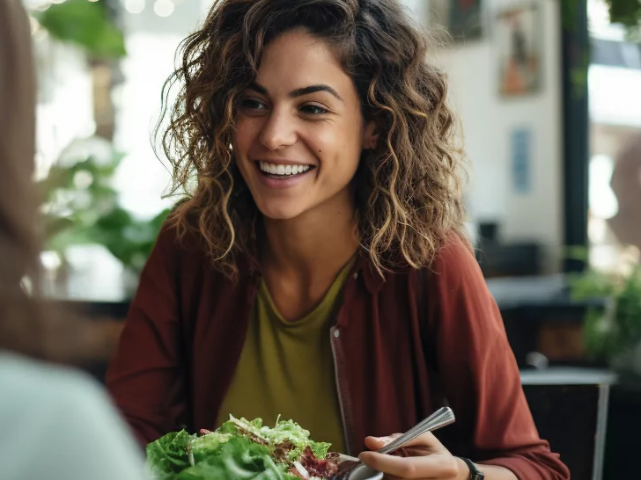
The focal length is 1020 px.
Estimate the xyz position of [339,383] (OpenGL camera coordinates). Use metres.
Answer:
(0.03, -0.24, -1.69)

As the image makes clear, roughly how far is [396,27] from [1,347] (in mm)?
1305

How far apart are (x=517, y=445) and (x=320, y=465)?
1.35 feet

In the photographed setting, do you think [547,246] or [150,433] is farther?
[547,246]

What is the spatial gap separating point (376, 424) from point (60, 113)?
20.9ft

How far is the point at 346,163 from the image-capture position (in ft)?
5.70

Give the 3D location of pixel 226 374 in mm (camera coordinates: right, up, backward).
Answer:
(-160, -230, -1727)

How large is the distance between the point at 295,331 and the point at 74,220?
312 cm

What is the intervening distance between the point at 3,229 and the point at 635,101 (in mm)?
4080

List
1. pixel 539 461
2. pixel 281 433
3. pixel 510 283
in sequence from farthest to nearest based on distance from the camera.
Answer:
pixel 510 283
pixel 539 461
pixel 281 433

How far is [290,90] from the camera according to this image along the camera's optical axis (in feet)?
5.54

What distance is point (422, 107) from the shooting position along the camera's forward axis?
179 centimetres

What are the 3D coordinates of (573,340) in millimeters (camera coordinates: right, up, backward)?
(867, -349, -3629)

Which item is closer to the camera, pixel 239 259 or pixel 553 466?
pixel 553 466

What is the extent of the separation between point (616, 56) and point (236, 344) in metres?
3.11

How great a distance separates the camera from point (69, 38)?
5.06m

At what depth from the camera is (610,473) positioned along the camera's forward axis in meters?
2.71

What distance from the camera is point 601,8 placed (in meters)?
2.96

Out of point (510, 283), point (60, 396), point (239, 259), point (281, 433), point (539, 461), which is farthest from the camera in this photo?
point (510, 283)

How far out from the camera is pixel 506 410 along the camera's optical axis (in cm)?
155

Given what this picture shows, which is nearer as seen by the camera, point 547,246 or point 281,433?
point 281,433

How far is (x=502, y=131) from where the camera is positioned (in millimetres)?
4832

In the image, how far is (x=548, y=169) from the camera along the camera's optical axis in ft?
15.1
